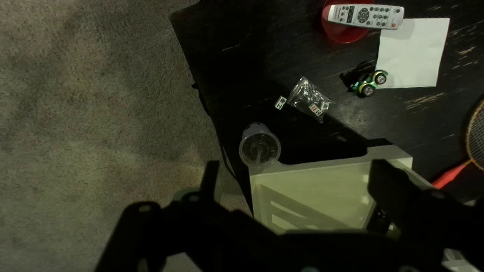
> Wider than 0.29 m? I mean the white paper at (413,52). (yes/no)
no
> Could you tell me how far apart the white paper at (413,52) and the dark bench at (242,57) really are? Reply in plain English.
It's about 0.431 m.
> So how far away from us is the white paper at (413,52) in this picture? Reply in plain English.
About 0.699 m.
